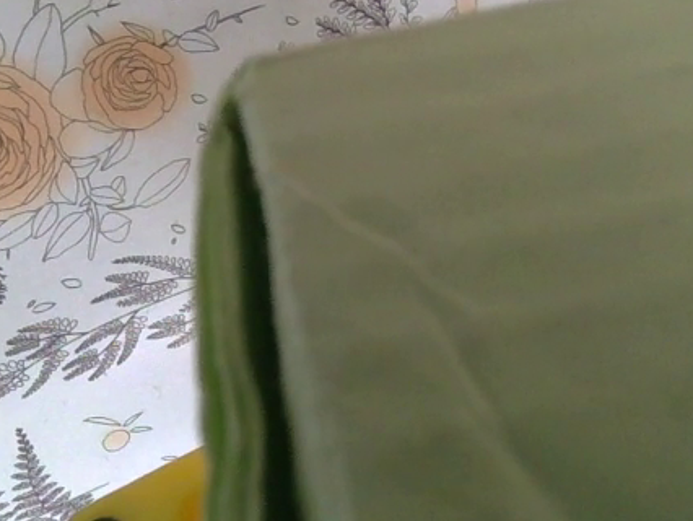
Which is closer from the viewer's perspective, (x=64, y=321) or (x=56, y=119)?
(x=56, y=119)

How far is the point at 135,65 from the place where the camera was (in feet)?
0.564

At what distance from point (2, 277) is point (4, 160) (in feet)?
0.109

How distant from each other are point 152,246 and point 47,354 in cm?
4.4

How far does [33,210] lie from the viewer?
6.76 inches

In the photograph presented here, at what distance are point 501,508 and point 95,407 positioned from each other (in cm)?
16.4

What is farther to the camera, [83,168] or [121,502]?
[83,168]

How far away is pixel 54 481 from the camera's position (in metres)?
0.203

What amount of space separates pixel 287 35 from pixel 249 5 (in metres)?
0.015

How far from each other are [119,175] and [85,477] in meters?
0.101

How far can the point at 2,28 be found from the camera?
153mm

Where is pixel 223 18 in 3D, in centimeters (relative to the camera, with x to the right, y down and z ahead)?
(-3.6, -7.1, 17.9)

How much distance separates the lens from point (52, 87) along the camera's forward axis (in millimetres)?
163

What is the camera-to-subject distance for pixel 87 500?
0.212m

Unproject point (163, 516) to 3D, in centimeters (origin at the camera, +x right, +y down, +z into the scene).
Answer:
(-1.9, 2.7, 6.8)

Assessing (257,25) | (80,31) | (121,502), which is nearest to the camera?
(121,502)

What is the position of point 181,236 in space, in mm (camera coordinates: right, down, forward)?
(-52, -8, 196)

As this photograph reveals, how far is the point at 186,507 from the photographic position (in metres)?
0.073

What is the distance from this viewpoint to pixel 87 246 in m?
0.183

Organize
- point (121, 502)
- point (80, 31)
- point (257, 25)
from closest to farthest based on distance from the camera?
point (121, 502) → point (80, 31) → point (257, 25)

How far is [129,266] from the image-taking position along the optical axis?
0.191 meters
